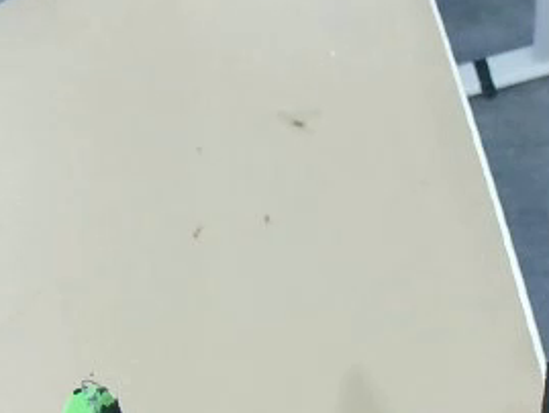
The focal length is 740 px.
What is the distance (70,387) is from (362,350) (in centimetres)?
14.3

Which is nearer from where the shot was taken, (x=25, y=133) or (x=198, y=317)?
(x=198, y=317)

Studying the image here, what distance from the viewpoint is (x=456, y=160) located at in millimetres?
336

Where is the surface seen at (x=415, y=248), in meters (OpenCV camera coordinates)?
(0.062, 0.018, 0.322)

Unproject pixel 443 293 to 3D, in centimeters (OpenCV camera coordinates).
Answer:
(7.2, 3.7, 31.0)

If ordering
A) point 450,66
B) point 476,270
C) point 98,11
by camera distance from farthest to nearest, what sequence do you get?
point 98,11 > point 450,66 > point 476,270

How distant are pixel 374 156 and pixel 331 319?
83mm

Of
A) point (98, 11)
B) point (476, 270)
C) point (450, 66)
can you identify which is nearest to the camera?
point (476, 270)

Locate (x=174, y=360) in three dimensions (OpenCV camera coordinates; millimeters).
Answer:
(-46, 69, 328)

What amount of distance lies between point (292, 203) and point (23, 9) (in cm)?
24.0

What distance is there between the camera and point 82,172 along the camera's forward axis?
14.84 inches

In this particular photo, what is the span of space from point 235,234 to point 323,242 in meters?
0.042

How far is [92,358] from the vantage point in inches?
13.26

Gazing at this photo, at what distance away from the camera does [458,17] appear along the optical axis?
1.346 metres

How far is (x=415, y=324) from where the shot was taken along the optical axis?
0.998ft

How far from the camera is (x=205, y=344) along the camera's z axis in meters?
0.325

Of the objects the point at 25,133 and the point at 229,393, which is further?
the point at 25,133

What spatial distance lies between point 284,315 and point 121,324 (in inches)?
3.12

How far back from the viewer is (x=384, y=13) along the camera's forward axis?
0.379 meters

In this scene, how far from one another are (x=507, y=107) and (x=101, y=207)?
1038mm

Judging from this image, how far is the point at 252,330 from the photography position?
0.320 meters

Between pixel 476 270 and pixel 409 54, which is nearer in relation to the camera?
pixel 476 270

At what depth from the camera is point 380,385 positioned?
0.299m
